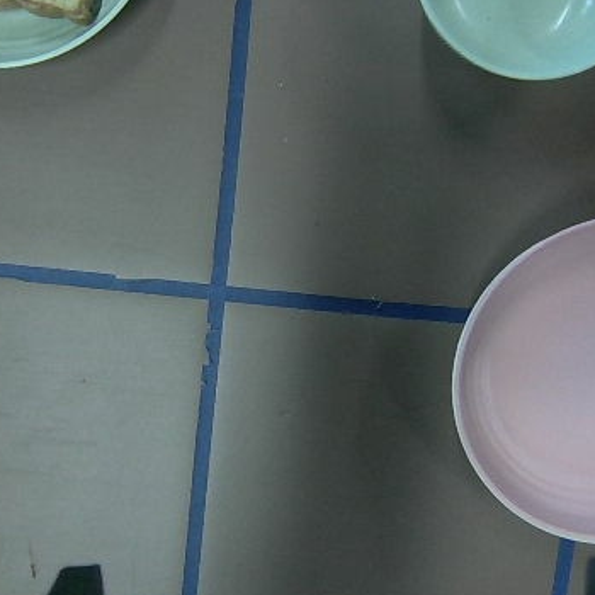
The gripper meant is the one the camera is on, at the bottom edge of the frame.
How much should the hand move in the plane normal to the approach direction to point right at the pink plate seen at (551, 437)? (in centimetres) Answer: right: 16.1 centimetres, down: 6.8 centimetres
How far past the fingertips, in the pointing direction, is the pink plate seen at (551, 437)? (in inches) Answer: 13.1 inches
